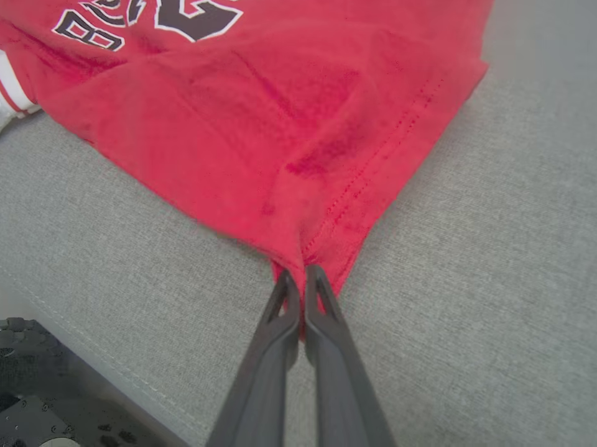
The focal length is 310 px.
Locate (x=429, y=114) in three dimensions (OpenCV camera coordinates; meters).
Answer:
(0.059, -0.049, 0.142)

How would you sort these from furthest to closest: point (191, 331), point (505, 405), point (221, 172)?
point (221, 172) → point (191, 331) → point (505, 405)

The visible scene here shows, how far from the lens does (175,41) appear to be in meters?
0.177

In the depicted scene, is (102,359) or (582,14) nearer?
(102,359)

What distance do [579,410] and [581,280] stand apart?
0.163ft

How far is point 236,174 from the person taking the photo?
0.154 metres

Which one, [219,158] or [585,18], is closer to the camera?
[219,158]

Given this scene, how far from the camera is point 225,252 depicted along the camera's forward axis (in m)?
0.146

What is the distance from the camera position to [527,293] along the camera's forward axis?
0.392ft

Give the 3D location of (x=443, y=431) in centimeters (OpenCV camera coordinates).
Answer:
(5.3, 7.5, 10.4)

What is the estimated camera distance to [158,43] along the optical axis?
0.182 metres

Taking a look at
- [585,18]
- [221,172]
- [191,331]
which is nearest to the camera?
[191,331]

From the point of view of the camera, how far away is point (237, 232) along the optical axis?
0.142 m

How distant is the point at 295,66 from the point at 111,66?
0.448 ft

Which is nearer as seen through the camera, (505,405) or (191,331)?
(505,405)

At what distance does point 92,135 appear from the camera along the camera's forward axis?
182 mm

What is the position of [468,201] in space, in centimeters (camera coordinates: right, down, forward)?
(7.7, -1.0, 14.0)

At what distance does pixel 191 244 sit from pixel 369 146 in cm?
9.7

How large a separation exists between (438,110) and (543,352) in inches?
4.29

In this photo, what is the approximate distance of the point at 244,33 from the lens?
15.3cm

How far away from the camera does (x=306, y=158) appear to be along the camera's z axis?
13.8 cm

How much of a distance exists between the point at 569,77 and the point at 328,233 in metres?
0.167

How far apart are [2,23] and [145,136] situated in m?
0.207
